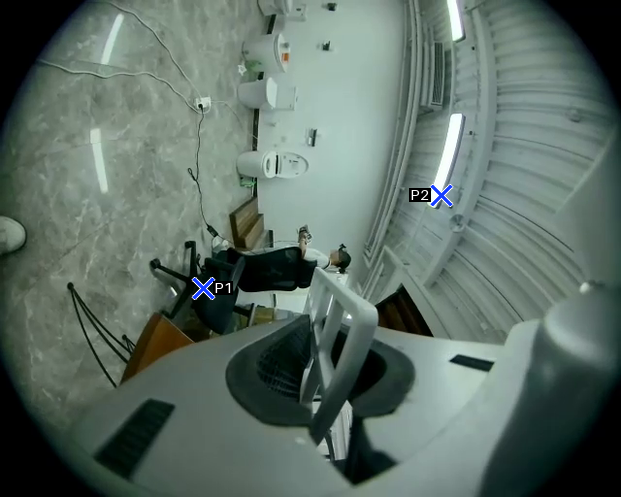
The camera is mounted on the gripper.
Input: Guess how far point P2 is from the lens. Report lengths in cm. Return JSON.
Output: {"answer_cm": 144}
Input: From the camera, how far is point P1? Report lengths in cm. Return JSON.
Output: {"answer_cm": 77}
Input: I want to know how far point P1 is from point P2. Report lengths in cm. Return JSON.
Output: {"answer_cm": 257}
